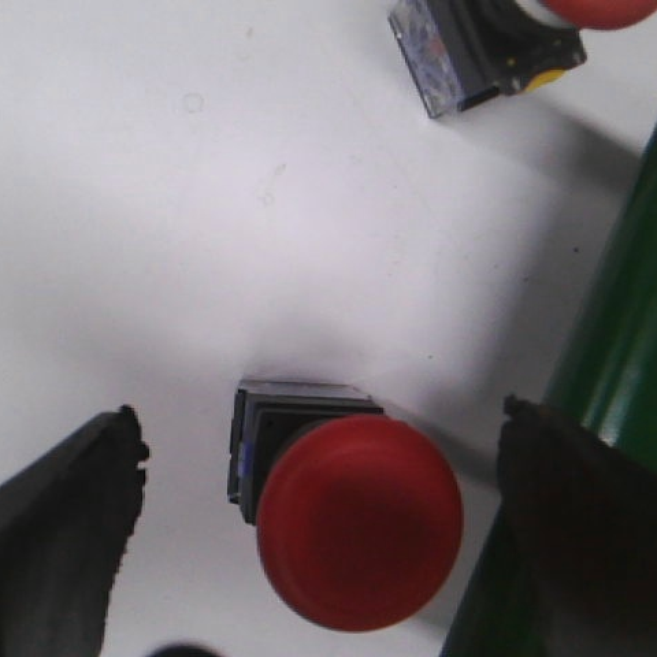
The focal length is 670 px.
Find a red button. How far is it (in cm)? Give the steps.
Position in the image: (362, 512)
Edge pixels: (359, 416), (359, 630)
Apparent size = 630 - 416 = 214 px
Actual size ≈ 3.8 cm
Depth = focal length × actual size / apparent size = 670 × 3.8 / 214 = 11.9 cm
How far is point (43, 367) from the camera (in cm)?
17.9
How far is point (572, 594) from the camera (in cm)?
9.5
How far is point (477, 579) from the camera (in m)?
0.144
